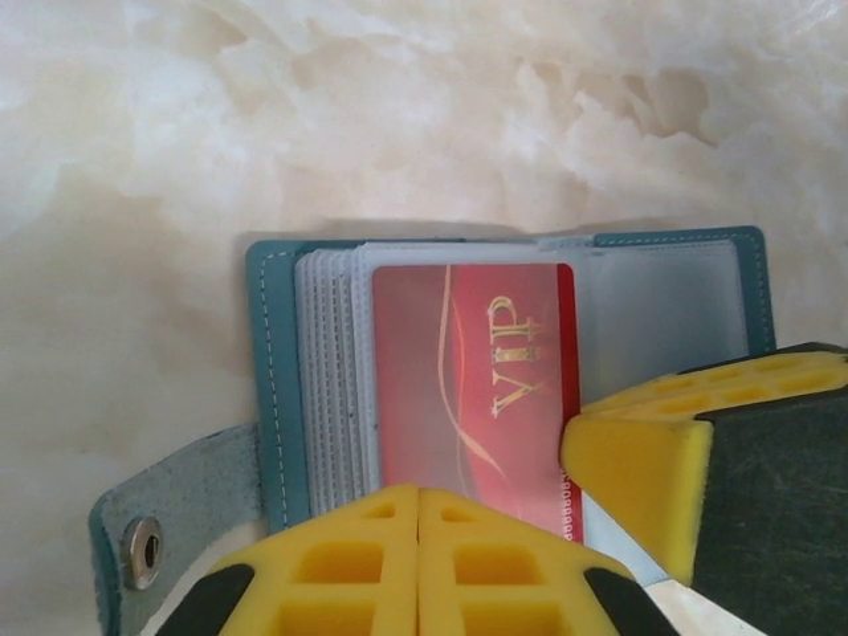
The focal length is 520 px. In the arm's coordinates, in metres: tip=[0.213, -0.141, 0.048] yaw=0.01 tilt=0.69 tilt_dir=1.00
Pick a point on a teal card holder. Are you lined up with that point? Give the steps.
Teal card holder: pixel (272, 371)
Spot straight below the gripper: (373, 487)
Gap right in the picture: about -0.022 m
Gap up in the picture: about 0.026 m
Picture right, in the arm's axes = (cos(yaw), sin(yaw)) = (cos(0.01), sin(0.01)) = (1.000, 0.010)
Picture up, in the arm's axes = (-sin(yaw), cos(yaw)) = (-0.010, 1.000)
Move = gap right * picture right + gap up * picture up = -0.022 * (1.000, 0.010) + 0.026 * (-0.010, 1.000) = (-0.022, 0.026) m
Goal = tip + move = (0.213, -0.141) + (-0.022, 0.026) = (0.191, -0.115) m
Distance to move = sqrt((-0.022)^2 + 0.026^2) = 0.034 m
Lined up (within 0.02 m)? 0.034 >= 0.02, so no
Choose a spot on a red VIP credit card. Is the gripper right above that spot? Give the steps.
Red VIP credit card: pixel (463, 371)
Spot straight below the gripper: (373, 487)
Gap right in the picture: about 0.021 m
Gap up in the picture: about 0.026 m
Picture right, in the arm's axes = (cos(yaw), sin(yaw)) = (cos(0.01), sin(0.01)) = (1.000, 0.010)
Picture up, in the arm's axes = (-sin(yaw), cos(yaw)) = (-0.010, 1.000)
Move = gap right * picture right + gap up * picture up = 0.021 * (1.000, 0.010) + 0.026 * (-0.010, 1.000) = (0.021, 0.026) m
Goal = tip + move = (0.213, -0.141) + (0.021, 0.026) = (0.234, -0.115) m
Distance to move = sqrt(0.021^2 + 0.026^2) = 0.033 m
Lined up (within 0.02 m)? 0.033 >= 0.02, so no
